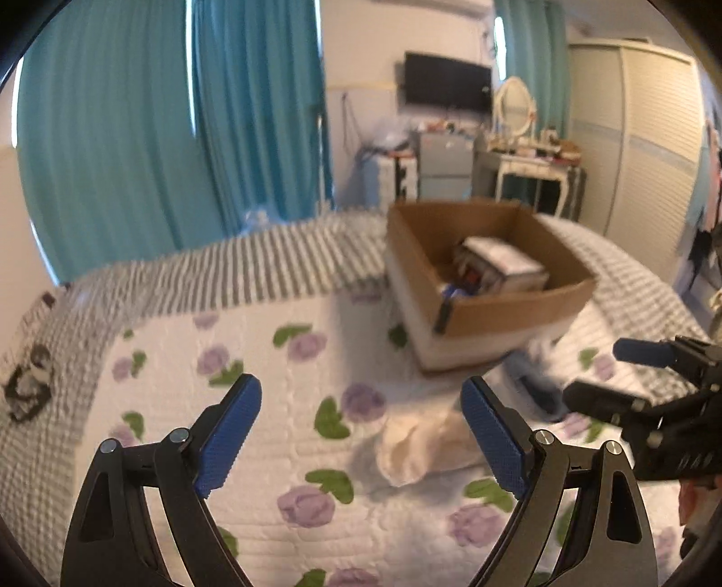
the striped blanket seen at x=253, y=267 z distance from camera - 17.1 in
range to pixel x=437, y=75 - 56.9 in
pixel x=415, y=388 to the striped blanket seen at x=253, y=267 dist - 12.6 in
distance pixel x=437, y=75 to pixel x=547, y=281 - 77.8 in
